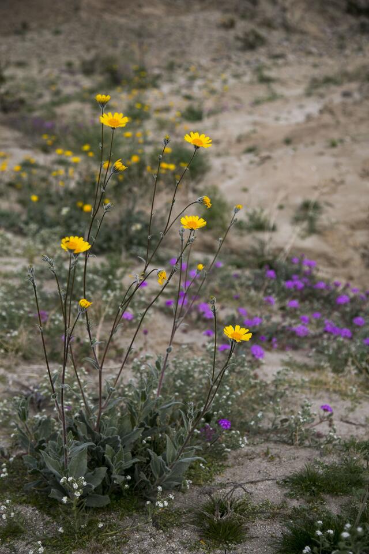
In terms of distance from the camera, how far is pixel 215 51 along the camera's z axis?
15.9 m

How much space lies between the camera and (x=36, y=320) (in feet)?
13.2

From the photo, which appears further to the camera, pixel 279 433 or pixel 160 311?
pixel 160 311

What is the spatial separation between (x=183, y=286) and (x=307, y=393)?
1779mm

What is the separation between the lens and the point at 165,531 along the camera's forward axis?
2.20 metres

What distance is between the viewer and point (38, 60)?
14.5 meters

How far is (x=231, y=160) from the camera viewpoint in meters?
7.72

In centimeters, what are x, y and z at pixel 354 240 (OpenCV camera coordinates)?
(219, -46, 580)

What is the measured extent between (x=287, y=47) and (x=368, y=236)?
14.3 meters

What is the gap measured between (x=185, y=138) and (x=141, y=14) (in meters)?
19.8

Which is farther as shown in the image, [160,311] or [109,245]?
[109,245]

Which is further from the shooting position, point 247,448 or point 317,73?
point 317,73

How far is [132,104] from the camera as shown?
1042cm

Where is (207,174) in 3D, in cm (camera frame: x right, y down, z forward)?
(37, -164, 722)

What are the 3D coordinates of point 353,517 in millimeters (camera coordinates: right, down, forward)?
(821, 1166, 2184)

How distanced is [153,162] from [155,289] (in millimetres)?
2859

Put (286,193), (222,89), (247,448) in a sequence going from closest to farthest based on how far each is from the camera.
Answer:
(247,448)
(286,193)
(222,89)

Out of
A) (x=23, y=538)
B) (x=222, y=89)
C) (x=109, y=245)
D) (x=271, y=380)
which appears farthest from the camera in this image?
(x=222, y=89)

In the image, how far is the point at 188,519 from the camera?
228 centimetres

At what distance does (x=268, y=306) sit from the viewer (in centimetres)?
486

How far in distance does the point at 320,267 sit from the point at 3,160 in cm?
536

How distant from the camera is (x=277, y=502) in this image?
7.77ft

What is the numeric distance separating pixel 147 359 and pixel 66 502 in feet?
4.72
